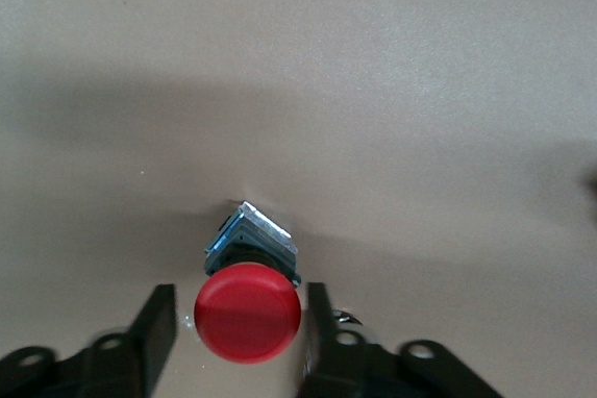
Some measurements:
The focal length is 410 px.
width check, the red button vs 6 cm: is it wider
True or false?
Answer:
False
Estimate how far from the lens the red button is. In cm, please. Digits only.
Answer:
13.8
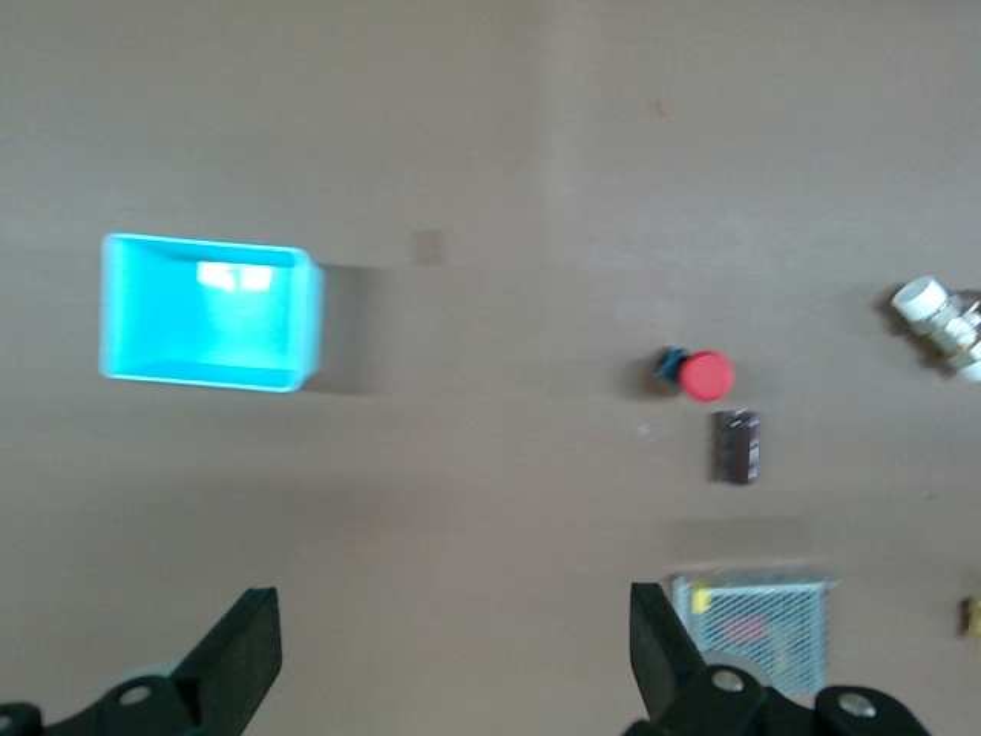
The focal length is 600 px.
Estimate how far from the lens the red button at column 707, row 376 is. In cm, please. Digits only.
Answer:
43.9
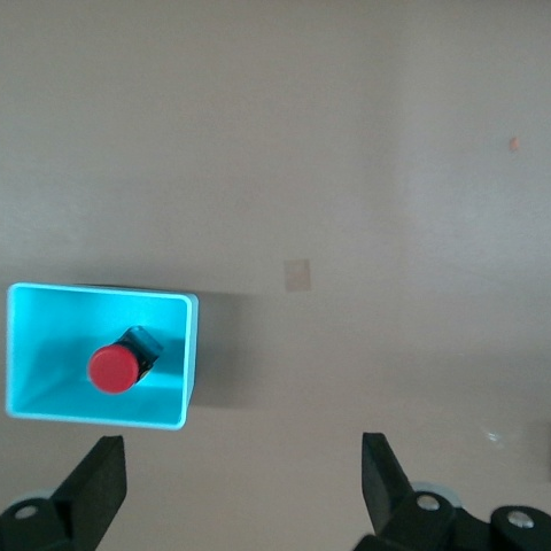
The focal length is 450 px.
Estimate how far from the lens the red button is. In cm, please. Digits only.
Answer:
33.6
